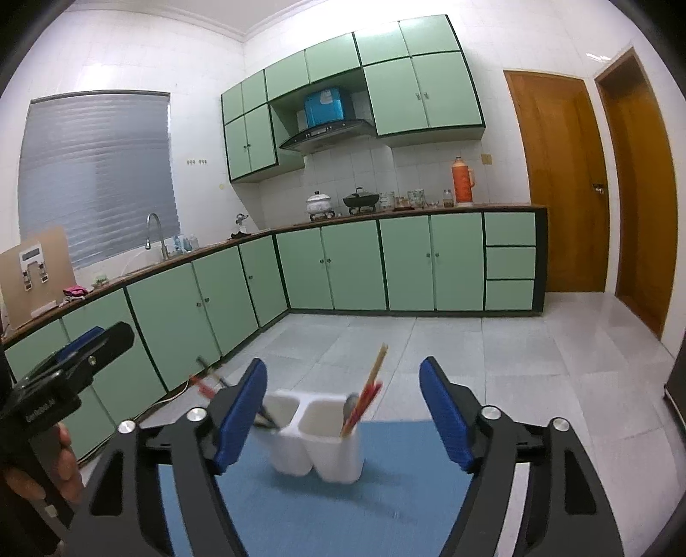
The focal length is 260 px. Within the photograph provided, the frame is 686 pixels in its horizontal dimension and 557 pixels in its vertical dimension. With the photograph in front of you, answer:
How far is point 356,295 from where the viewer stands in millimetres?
2102

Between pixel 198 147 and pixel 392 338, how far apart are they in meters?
2.401

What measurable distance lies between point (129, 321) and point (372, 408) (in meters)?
1.350

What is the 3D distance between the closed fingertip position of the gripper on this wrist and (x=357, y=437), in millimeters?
214

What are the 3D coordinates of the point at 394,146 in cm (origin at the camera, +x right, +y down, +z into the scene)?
(44.2, -125.2, 199.7)

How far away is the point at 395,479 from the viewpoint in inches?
12.01

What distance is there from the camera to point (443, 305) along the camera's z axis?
5.988ft

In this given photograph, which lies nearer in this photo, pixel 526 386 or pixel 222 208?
pixel 526 386

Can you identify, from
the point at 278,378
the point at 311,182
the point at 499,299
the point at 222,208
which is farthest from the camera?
the point at 311,182

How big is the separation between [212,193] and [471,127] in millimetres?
2275

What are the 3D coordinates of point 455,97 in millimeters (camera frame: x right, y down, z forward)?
(777, -1340, 1328)

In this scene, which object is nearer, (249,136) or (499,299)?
(499,299)

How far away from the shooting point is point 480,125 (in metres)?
1.346

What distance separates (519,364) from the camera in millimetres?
1152

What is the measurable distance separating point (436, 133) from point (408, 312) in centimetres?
138.3

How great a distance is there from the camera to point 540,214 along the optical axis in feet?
4.271

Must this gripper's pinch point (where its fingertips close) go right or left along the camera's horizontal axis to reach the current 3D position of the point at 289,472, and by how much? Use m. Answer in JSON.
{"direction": "left", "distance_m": 0.083}

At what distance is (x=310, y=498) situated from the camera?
0.288 meters

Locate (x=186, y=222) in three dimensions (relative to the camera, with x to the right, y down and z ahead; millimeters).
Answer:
(-1353, -601, 1939)

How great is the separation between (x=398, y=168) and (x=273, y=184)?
137.8cm

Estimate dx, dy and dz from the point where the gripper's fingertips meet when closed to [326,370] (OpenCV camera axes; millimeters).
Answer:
(-99, 417, 1348)

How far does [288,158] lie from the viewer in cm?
219.9

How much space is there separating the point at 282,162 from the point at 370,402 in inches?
93.01

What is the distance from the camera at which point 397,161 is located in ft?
6.852

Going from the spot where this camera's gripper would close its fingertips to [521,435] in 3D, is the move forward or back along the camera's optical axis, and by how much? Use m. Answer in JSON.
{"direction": "back", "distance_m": 0.058}

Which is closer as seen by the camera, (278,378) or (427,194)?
(278,378)

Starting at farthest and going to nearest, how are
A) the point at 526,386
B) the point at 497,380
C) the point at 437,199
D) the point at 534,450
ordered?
1. the point at 437,199
2. the point at 497,380
3. the point at 526,386
4. the point at 534,450
